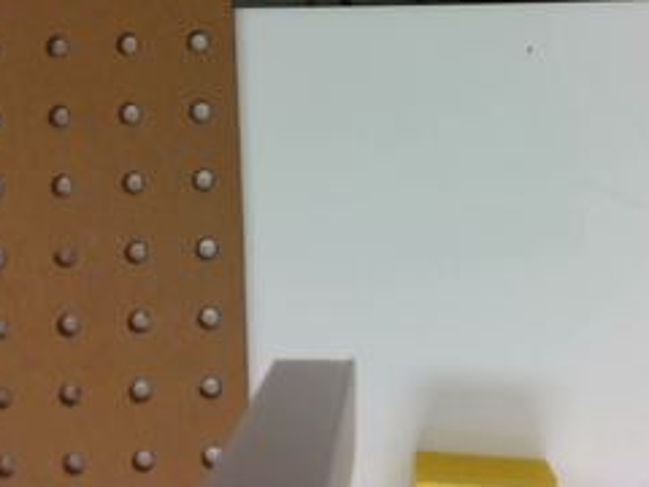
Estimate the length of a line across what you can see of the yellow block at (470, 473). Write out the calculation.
Actual size ~ 5.0 cm
Edges: (415, 473), (553, 473)
Size in pixels = 553 - 415 = 138 px
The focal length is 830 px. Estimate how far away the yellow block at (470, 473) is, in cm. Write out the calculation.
Depth = focal length * actual size / size in pixels = 830 * 5.0 / 138 = 30.1 cm
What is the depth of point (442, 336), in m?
0.306
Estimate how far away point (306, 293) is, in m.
0.306
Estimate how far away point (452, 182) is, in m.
0.307
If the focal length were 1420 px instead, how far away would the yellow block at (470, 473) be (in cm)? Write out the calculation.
Depth = focal length * actual size / size in pixels = 1420 * 5.0 / 138 = 51.4 cm
